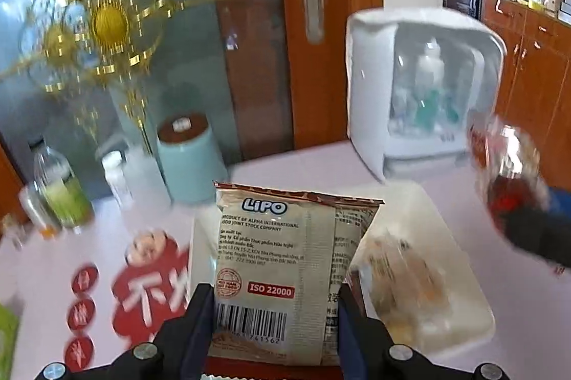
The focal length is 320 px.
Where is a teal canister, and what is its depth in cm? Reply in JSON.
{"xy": [192, 163], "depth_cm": 48.5}
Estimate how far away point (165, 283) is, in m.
0.43
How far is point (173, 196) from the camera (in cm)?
53.8
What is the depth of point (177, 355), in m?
0.08
